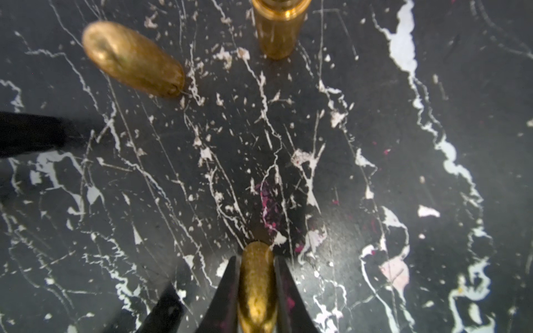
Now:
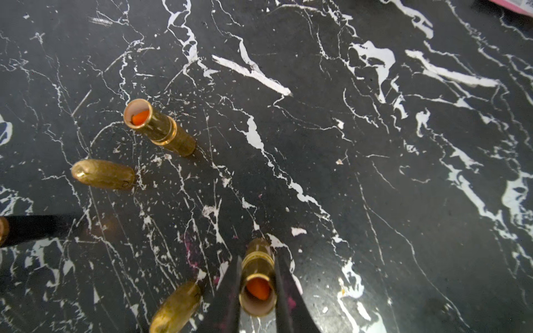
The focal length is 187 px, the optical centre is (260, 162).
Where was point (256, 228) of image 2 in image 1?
[369, 196]
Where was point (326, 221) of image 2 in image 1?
[474, 207]
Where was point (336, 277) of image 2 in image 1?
[458, 275]
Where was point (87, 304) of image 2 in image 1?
[126, 243]
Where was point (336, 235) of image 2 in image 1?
[480, 227]
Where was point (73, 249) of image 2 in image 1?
[97, 174]
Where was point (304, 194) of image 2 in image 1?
[456, 162]
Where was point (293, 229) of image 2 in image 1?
[422, 208]
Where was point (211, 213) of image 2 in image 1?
[306, 163]
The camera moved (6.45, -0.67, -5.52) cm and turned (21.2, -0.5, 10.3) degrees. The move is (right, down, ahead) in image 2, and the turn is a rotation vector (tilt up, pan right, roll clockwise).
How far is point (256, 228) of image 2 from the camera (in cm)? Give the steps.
Same point in image 1: (369, 196)
Lens distortion: small
With the camera's turn undone = (369, 196) rotated by (-21.2, 0.5, -10.3) degrees = (397, 252)
Disparity in x = 397 - 256 = 141 px
Pixels from centre = 397 - 260 = 137 px
Depth = (focal length * move right - pixels from centre * move ahead) / disparity = (187 * 6.45 - 137 * (-5.52)) / 141 = (1206.15 - (-756.24)) / 141 = 1962.39 / 141 = 13.9 cm
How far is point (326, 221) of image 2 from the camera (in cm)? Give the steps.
Same point in image 1: (474, 207)
Lens distortion: small
With the camera's turn undone = (474, 207) rotated by (-21.2, 0.5, -10.3) degrees = (519, 243)
Disparity in x = 519 - 326 = 193 px
Pixels from centre = 519 - 260 = 259 px
Depth = (focal length * move right - pixels from centre * move ahead) / disparity = (187 * 6.45 - 259 * (-5.52)) / 193 = (1206.15 - (-1429.68)) / 193 = 2635.83 / 193 = 13.7 cm
